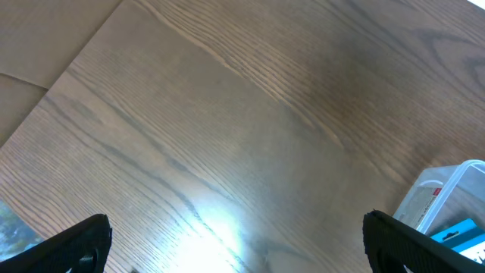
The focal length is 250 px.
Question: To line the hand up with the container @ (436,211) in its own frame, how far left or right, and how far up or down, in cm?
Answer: right: 23.9 centimeters / down: 14.4 centimeters

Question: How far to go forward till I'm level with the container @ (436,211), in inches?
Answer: 6.3 inches

